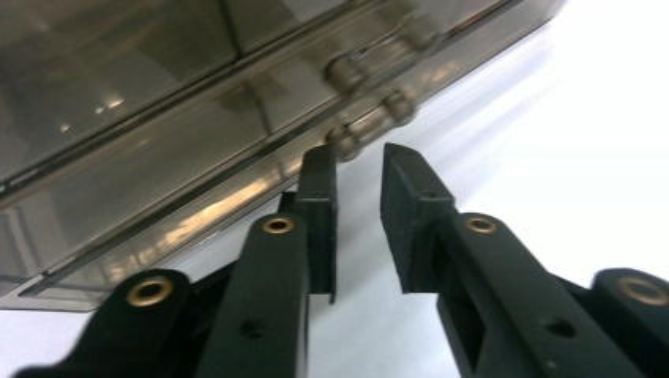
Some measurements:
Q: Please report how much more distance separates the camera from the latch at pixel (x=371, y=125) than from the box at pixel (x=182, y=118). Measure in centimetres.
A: ~3.6 centimetres
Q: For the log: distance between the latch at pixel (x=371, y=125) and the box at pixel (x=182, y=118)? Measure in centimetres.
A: ~5.9 centimetres
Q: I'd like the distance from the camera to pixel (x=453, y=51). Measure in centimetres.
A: ~13.3 centimetres
